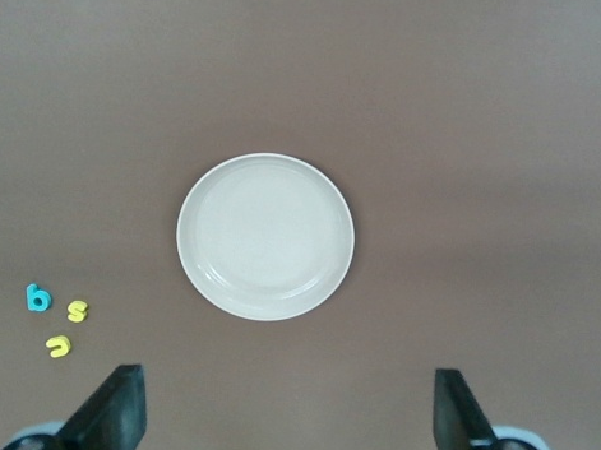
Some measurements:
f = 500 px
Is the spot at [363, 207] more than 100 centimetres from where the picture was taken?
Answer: no
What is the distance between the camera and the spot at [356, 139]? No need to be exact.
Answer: approximately 54 centimetres
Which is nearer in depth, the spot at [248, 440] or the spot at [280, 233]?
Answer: the spot at [280, 233]
